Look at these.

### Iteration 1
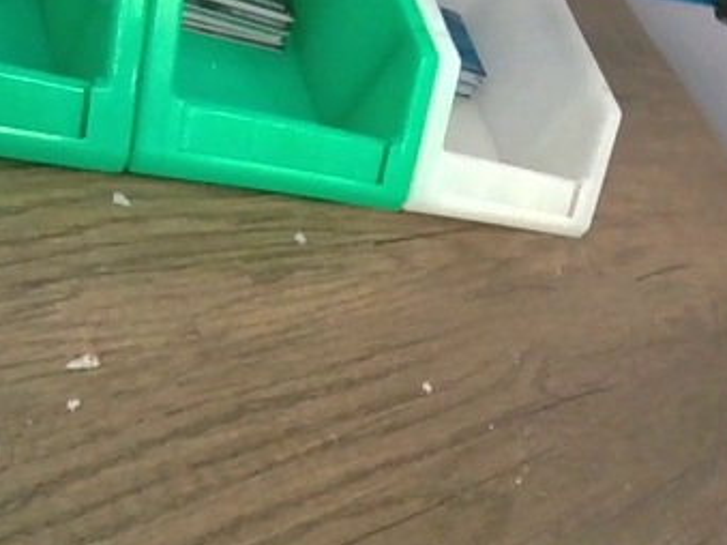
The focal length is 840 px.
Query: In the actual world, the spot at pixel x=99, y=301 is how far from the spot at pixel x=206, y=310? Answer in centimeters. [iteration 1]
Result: 4.0 cm

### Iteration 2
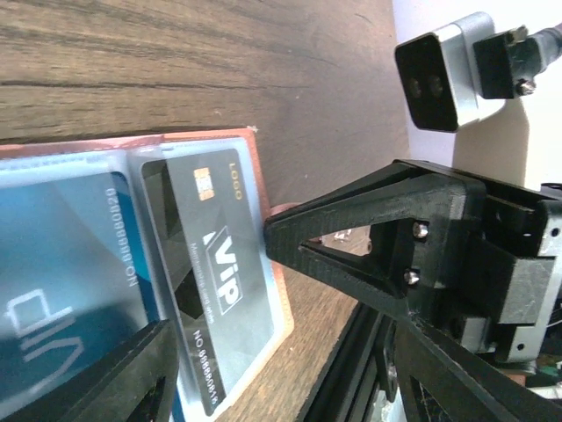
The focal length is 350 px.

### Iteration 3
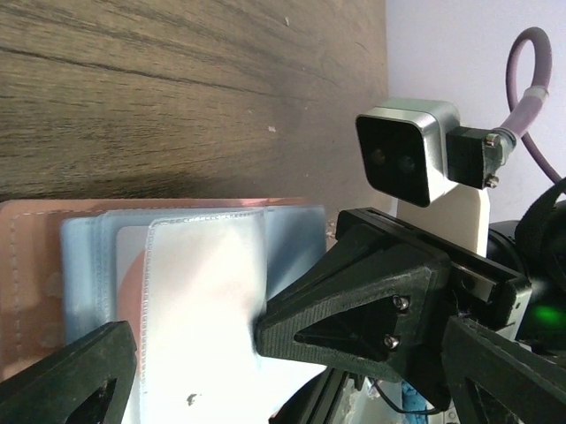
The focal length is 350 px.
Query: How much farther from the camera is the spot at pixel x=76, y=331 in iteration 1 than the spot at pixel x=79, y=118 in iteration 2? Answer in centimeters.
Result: 20.9 cm
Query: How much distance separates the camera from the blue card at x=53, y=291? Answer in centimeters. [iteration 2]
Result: 7.4 cm
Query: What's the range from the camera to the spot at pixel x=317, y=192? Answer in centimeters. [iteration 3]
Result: 27.8 cm
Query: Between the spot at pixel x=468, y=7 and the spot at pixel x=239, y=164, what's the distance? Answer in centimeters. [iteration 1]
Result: 25.0 cm
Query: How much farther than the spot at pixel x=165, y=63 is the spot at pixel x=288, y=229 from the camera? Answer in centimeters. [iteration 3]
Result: 3.4 cm
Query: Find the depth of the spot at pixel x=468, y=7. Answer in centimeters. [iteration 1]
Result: 53.0 cm
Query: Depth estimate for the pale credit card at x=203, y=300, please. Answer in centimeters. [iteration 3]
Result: 11.5 cm
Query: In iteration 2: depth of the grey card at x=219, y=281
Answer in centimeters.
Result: 12.3 cm
